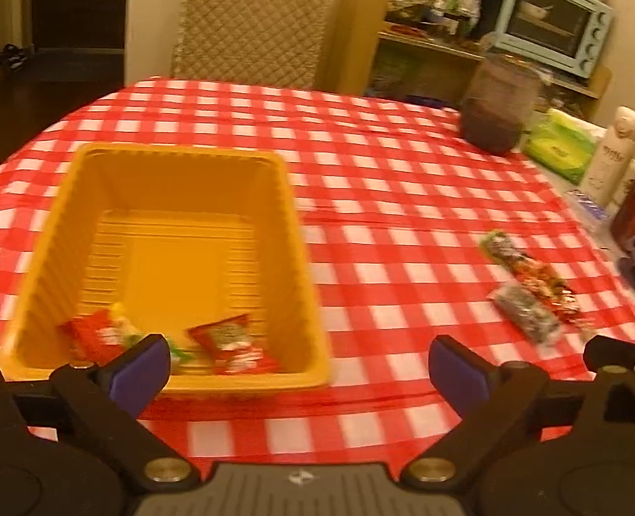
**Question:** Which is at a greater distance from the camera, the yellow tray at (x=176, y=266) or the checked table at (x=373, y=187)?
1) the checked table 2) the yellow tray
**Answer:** 1) the checked table

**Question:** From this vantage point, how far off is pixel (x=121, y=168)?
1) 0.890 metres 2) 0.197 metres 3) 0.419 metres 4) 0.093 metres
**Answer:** 3) 0.419 metres

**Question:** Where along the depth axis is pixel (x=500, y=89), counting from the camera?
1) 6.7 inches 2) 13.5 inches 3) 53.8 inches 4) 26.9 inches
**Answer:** 4) 26.9 inches

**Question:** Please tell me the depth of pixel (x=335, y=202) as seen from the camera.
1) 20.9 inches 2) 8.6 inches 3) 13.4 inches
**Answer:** 1) 20.9 inches

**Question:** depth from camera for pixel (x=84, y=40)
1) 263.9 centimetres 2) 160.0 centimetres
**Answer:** 1) 263.9 centimetres

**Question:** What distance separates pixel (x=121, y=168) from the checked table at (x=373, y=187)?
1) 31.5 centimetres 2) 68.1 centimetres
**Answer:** 1) 31.5 centimetres

